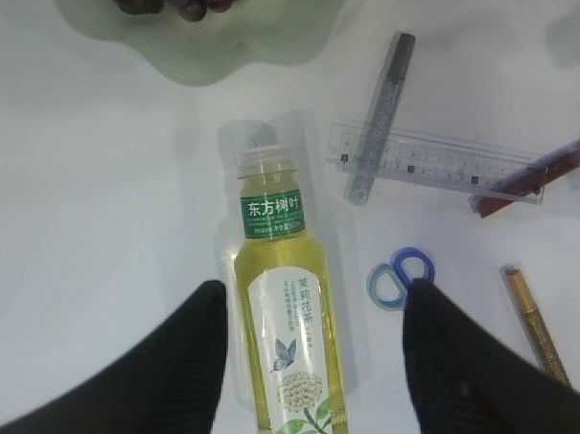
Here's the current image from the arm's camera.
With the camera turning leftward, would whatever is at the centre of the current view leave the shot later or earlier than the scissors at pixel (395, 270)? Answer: Later
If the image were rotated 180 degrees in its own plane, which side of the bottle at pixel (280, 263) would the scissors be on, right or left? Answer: Left
